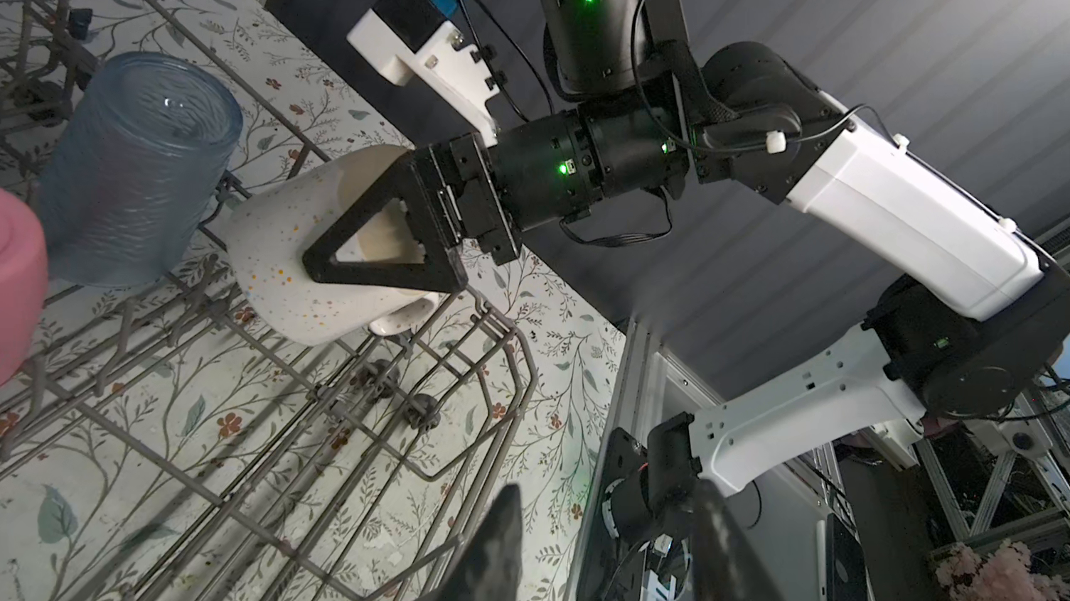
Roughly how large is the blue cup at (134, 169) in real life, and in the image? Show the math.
True span ≈ 14.8 cm
Endpoints: (78, 283), (187, 62)
Span in pixels = √((187 - 78)² + (283 - 62)²) = 246 px
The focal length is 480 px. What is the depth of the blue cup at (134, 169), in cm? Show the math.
Depth = focal length · true span / span in pixels = 480 · 14.8 / 246 = 28.9 cm
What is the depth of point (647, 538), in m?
0.502
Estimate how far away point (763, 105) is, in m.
0.260
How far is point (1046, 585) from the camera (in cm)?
214.5
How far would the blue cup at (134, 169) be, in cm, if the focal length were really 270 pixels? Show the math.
Depth = focal length · true span / span in pixels = 270 · 14.8 / 246 = 16.2 cm
